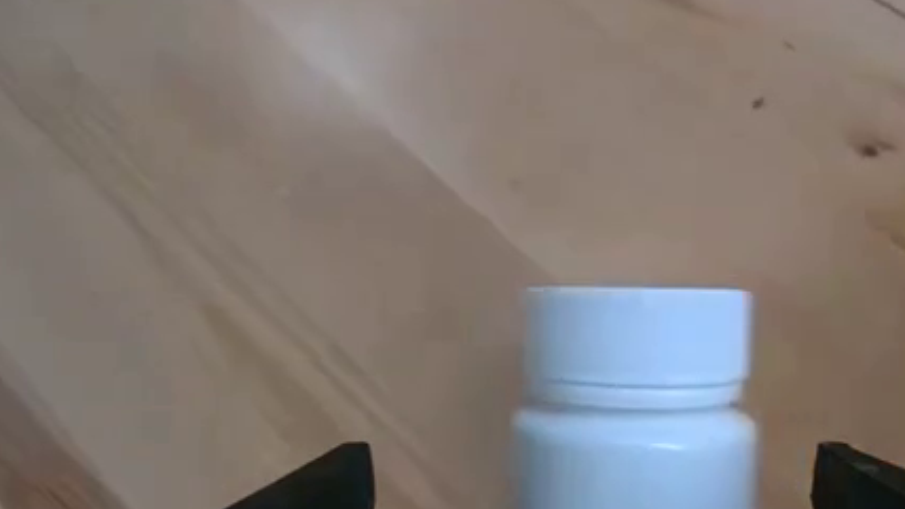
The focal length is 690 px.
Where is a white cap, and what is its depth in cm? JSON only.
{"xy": [614, 336], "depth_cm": 9.7}
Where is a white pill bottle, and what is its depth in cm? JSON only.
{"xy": [633, 427], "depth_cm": 9.5}
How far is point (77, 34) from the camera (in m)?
0.19
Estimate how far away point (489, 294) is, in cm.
14.5
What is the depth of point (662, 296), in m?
0.10
